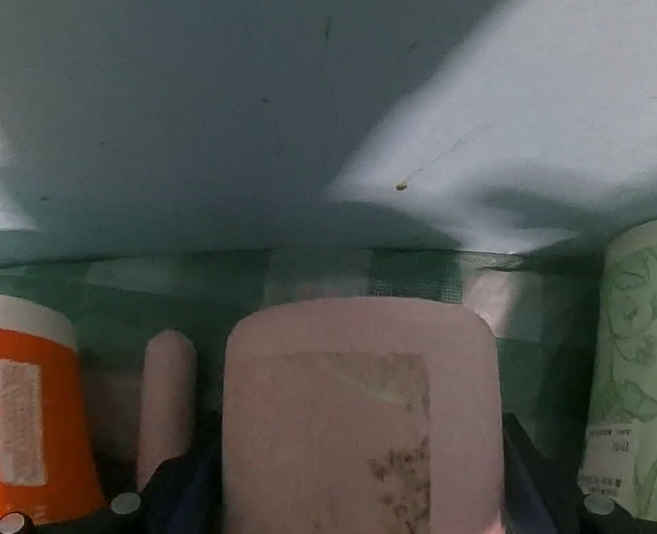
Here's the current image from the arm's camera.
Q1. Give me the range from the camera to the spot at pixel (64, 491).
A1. 8.2 cm

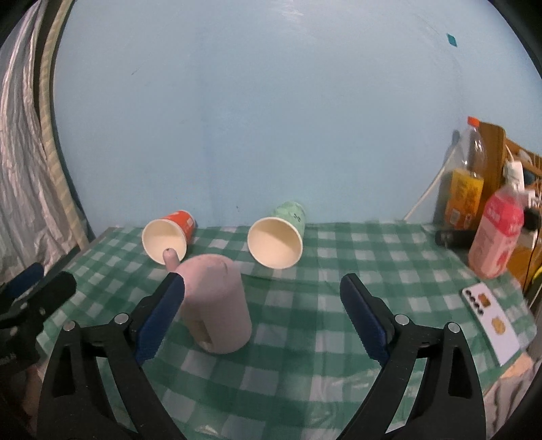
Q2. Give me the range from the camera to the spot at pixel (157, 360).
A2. 17.7 cm

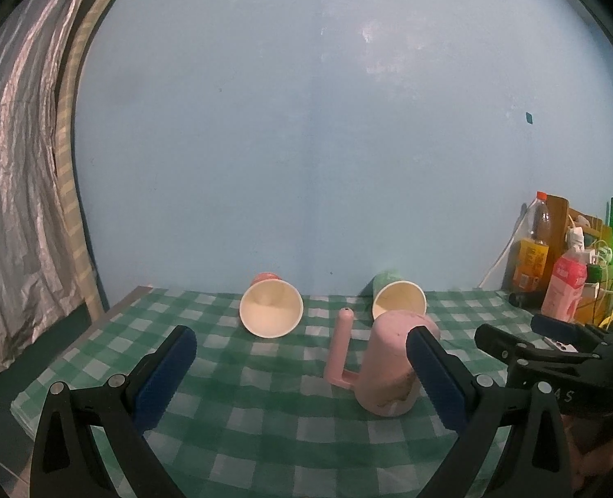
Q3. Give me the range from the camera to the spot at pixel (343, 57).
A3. 36.3 cm

